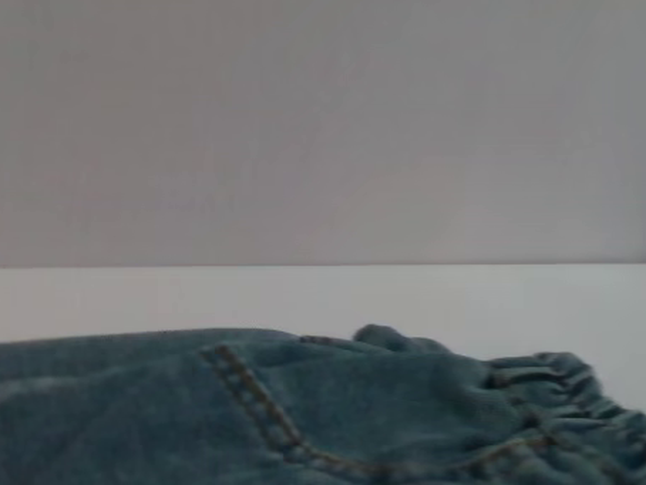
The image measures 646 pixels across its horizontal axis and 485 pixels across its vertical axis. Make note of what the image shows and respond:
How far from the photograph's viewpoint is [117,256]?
424mm

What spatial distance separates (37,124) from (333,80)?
0.481ft

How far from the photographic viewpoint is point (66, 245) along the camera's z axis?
405 millimetres

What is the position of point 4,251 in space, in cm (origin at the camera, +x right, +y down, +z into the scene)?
(-14.0, 0.4, 39.3)

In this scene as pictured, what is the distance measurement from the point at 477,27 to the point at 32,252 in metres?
0.260

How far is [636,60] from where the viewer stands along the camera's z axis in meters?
0.562

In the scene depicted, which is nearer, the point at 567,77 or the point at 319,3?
the point at 319,3

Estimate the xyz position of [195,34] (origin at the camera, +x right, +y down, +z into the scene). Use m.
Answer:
(-0.056, -0.091, 0.385)

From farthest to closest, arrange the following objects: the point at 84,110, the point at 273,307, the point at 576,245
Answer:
the point at 576,245 → the point at 273,307 → the point at 84,110

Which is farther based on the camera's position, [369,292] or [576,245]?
[576,245]

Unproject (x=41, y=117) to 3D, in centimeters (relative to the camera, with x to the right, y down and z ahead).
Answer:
(-11.6, -5.2, 36.7)

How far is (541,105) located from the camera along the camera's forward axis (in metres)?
0.538

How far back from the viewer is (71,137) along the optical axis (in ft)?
1.240

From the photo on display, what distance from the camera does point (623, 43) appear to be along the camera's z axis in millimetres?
548

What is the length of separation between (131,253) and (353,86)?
5.54 inches

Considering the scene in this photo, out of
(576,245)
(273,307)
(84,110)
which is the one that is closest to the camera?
(84,110)

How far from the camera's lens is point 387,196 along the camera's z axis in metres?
0.504

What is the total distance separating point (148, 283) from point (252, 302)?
0.055 meters

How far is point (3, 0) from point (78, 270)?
135 millimetres

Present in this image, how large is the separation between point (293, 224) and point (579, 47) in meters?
0.213

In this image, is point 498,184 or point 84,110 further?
point 498,184

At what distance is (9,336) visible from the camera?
37.0 centimetres

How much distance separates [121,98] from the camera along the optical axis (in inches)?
14.98
